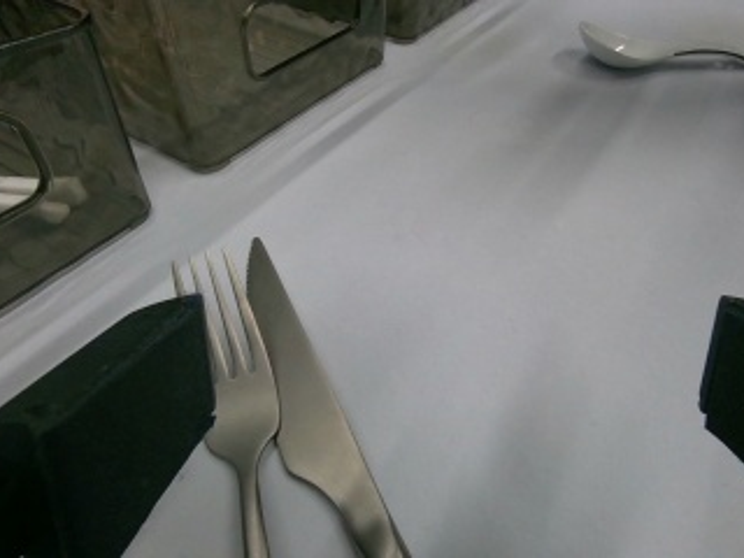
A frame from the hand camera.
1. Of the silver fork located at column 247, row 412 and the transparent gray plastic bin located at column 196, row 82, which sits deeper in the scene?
transparent gray plastic bin
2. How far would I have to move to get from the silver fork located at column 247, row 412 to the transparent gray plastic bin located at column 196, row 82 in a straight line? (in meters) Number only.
0.132
